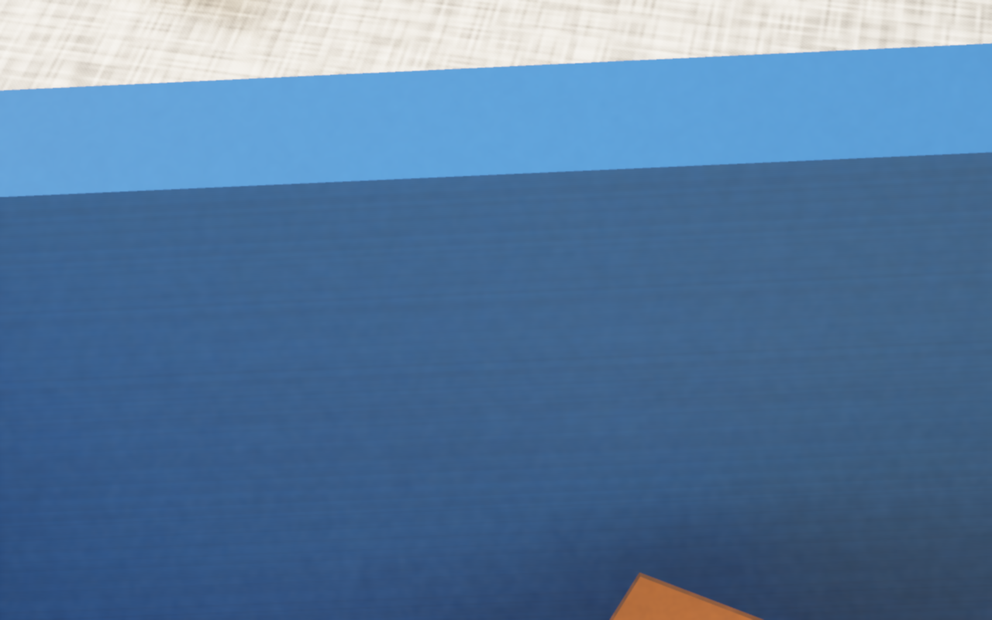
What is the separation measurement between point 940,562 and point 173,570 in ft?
0.29

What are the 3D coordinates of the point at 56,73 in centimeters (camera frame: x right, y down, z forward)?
(-10.4, -5.6, 38.9)

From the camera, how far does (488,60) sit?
1.259ft

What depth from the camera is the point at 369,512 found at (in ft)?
0.60

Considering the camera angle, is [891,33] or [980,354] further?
[891,33]

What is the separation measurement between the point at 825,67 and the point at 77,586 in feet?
0.35

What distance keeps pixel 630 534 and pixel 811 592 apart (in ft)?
0.09

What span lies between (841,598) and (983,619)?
0.02m

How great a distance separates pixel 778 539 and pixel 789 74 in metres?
0.07

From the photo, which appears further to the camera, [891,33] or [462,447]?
[891,33]

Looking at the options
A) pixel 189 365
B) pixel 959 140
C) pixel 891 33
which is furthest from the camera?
pixel 891 33

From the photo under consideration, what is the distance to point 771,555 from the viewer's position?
0.19 m

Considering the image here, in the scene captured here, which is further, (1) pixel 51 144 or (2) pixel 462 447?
(2) pixel 462 447

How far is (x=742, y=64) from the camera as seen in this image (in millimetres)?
143

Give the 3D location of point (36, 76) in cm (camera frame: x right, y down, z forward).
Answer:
(-10.8, -5.5, 38.9)

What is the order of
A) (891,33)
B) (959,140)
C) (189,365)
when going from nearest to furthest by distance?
(959,140), (189,365), (891,33)

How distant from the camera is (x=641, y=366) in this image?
16.0 centimetres

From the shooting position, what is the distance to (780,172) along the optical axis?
0.14 metres

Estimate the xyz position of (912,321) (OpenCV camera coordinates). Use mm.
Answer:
(39, 1, 154)

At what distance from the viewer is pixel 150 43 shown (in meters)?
0.39

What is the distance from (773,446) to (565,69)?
5.1 cm

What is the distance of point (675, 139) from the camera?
138 millimetres

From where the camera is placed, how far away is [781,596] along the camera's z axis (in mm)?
199
